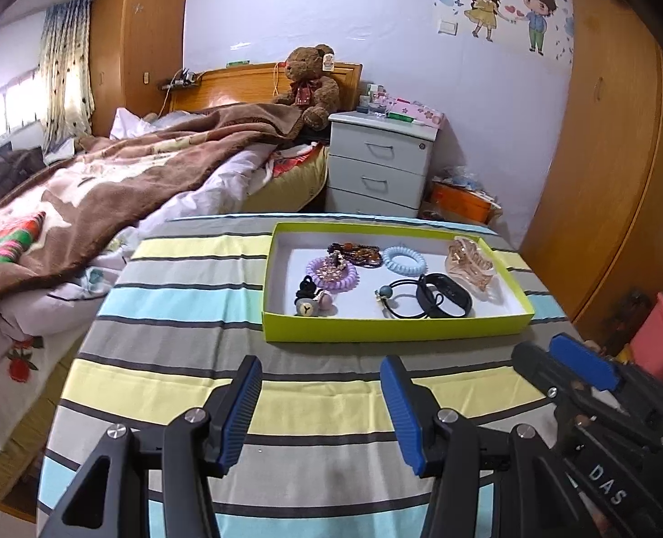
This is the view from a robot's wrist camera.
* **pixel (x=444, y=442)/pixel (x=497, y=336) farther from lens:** pixel (x=497, y=336)
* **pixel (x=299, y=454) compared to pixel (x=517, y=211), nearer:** pixel (x=299, y=454)
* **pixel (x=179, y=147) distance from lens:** 92 cm
